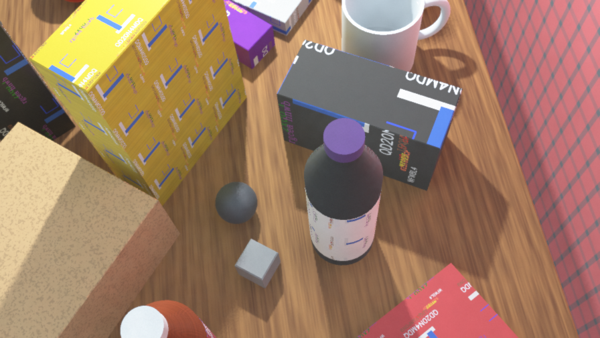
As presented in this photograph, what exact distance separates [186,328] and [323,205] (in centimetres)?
13.9

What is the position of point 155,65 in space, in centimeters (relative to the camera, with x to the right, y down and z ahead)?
(-12.1, -8.7, 51.9)

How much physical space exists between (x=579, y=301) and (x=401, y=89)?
1.909 ft

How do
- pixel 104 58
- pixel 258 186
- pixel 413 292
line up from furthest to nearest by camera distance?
pixel 258 186 > pixel 413 292 > pixel 104 58

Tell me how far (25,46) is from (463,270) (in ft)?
1.890

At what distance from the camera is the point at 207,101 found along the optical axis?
0.631m

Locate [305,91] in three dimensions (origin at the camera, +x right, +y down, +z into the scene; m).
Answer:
(0.005, -0.074, 0.598)

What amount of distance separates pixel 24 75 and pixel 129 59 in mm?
181

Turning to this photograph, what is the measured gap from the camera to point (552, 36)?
0.922m

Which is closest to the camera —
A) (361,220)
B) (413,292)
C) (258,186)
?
(361,220)

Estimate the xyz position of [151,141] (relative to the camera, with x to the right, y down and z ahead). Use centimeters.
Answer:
(-13.7, -2.5, 57.3)

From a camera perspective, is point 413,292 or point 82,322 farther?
point 413,292

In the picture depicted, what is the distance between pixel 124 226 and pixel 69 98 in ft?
0.399

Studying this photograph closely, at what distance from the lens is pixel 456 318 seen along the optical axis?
1.894 feet

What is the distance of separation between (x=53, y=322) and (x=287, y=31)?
41.4 cm

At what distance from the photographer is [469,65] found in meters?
0.713

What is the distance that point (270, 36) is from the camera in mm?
718

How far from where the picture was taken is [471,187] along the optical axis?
0.646 metres

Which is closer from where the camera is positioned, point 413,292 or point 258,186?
point 413,292

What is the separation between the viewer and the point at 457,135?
0.674 metres

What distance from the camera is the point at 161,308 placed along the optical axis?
465 millimetres

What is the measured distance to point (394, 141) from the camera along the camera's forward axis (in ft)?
1.922

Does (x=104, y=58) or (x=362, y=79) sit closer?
(x=104, y=58)
